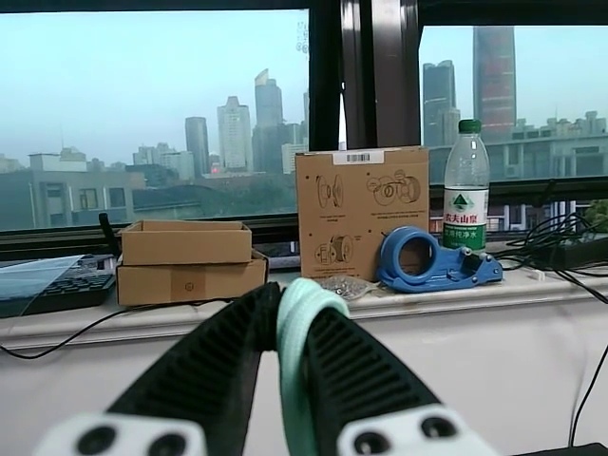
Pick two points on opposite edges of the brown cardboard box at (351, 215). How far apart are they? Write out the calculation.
Actual size: about 13.1 cm
Edge pixels: (298, 218), (428, 211)
Apparent size = sqrt((428 - 298)^2 + (218 - 211)^2) = 130 px
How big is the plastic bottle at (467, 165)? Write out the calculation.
Actual size: about 13.1 cm
Edge pixels: (462, 245), (470, 120)
Apparent size = sqrt((470 - 462)^2 + (245 - 120)^2) = 125 px
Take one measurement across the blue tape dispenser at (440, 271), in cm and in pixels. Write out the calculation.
Actual size: about 9.2 cm
Edge pixels: (381, 249), (475, 284)
Apparent size = sqrt((475 - 381)^2 + (284 - 249)^2) = 100 px
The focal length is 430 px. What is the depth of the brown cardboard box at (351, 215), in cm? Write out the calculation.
Depth = focal length * actual size / apparent size = 430 * 13.1 / 130 = 43.3 cm
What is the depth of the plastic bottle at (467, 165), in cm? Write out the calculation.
Depth = focal length * actual size / apparent size = 430 * 13.1 / 125 = 45.1 cm
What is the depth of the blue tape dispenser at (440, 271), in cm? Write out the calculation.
Depth = focal length * actual size / apparent size = 430 * 9.2 / 100 = 39.6 cm
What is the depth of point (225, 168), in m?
0.66
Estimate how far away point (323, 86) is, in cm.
54.9
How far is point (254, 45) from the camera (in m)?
0.63
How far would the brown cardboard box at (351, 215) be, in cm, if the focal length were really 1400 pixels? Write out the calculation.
Depth = focal length * actual size / apparent size = 1400 * 13.1 / 130 = 141.1 cm
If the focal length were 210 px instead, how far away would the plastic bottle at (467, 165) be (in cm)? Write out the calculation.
Depth = focal length * actual size / apparent size = 210 * 13.1 / 125 = 22.0 cm
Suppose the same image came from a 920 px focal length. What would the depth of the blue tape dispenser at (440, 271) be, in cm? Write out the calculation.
Depth = focal length * actual size / apparent size = 920 * 9.2 / 100 = 84.6 cm
